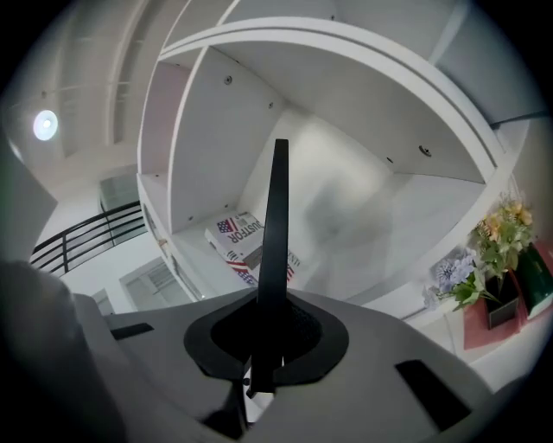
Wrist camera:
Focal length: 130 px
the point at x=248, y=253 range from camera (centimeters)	34.2
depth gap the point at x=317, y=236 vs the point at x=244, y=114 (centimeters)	14.4
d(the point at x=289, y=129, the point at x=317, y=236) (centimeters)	30.8
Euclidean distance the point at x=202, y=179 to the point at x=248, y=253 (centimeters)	21.7
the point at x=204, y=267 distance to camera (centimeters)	28.9
